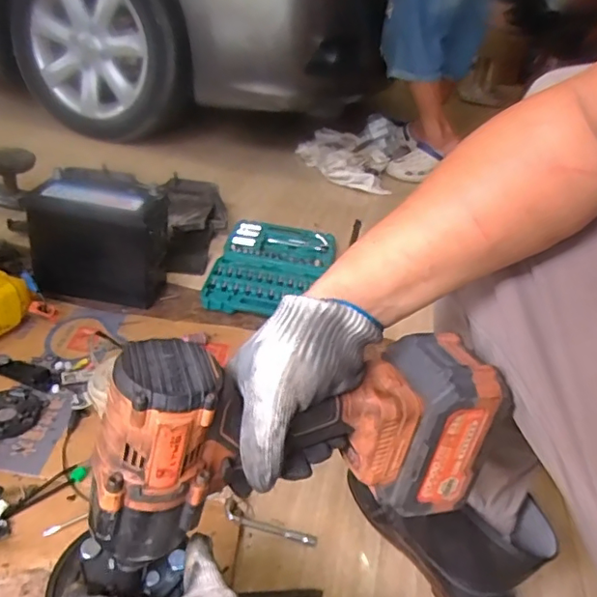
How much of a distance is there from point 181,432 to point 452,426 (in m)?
0.197

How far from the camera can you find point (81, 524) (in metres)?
0.647

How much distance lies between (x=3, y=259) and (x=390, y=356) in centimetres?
93.7

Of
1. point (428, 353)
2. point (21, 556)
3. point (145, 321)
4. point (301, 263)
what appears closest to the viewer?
point (428, 353)

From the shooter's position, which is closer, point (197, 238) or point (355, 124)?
point (197, 238)

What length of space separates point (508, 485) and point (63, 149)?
6.138 ft

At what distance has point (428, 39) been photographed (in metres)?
1.936

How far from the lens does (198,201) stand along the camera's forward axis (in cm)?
144.6

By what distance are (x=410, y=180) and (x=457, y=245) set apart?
169.7cm

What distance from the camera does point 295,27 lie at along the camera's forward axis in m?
1.711

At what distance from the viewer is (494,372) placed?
406mm

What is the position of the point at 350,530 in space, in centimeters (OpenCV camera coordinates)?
(6.3, 29.2, 71.6)

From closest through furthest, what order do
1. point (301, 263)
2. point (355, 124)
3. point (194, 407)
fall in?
point (194, 407)
point (301, 263)
point (355, 124)

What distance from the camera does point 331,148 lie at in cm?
202.8

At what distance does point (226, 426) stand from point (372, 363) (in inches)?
4.84

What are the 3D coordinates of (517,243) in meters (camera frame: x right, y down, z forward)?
(0.147, -0.038, 0.378)

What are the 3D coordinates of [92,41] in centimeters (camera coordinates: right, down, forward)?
(-63.7, -79.5, 159.8)

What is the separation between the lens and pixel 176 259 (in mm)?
1195

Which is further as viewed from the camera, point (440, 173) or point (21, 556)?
point (21, 556)

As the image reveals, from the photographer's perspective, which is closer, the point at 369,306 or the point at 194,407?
the point at 194,407

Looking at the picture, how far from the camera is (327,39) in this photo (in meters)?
1.849

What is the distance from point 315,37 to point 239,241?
3.020 ft

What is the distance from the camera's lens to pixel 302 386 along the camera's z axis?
0.349m
